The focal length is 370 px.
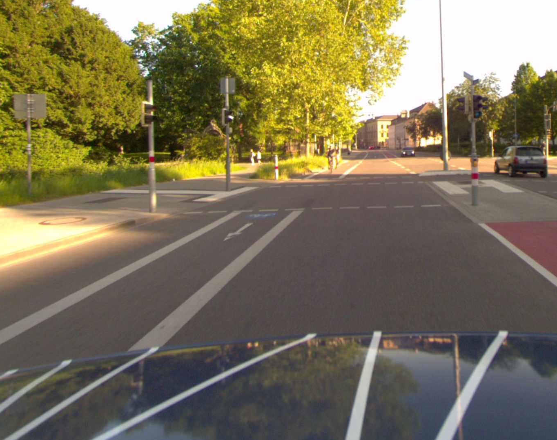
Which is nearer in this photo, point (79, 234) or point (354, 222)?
point (354, 222)

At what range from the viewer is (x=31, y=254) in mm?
7653

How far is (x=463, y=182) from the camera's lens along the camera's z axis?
1349 cm

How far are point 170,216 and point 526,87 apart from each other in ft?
177

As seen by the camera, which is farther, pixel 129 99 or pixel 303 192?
pixel 129 99

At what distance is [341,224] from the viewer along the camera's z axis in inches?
320

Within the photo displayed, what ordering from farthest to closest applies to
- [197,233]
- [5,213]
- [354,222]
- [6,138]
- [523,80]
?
[523,80] → [6,138] → [5,213] → [197,233] → [354,222]

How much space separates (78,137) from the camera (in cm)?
3556

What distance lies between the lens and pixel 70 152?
33853 millimetres

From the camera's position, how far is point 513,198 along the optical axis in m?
9.14

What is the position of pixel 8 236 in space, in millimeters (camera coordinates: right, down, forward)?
(-5040, 167, 9213)

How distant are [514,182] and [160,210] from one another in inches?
483

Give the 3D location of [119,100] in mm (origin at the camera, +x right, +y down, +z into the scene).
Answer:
(-12550, -10055, 33998)

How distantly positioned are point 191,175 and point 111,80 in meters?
15.4

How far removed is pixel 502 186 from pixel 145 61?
64430 millimetres

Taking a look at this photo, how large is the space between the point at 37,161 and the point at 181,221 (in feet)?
84.0

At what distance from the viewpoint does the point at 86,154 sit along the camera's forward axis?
35.6 m

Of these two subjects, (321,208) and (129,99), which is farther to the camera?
(129,99)

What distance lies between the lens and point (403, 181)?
1529 centimetres

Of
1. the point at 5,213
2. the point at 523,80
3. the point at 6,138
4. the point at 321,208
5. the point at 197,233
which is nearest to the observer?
the point at 197,233

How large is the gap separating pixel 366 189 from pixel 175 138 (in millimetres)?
47283

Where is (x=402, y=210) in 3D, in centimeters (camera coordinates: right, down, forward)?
(309, -16, 894)

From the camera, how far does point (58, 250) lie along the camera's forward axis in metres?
7.94
